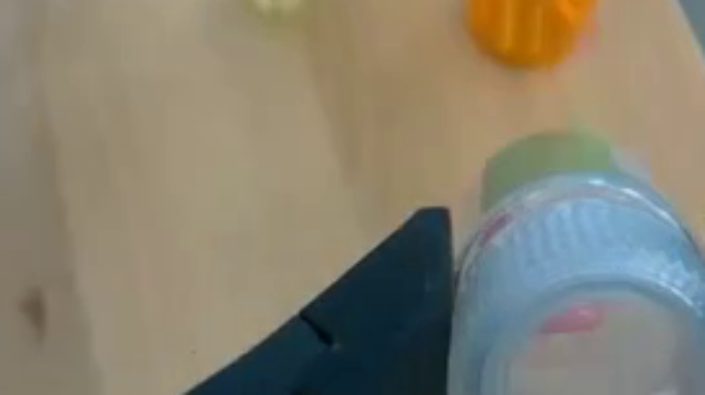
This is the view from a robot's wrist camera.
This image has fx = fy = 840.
In this picture, how far from the camera is the small green bottle at (590, 347)? (Unit: cm)
Answer:
8.2 centimetres
Say how far point (633, 349) is from the small green bottle at (590, 347). (Unit: cm)
Answer:
0.4 centimetres
How far off is point (251, 233) from point (99, 300)? (Unit: cm)
Answer:
4.3 centimetres
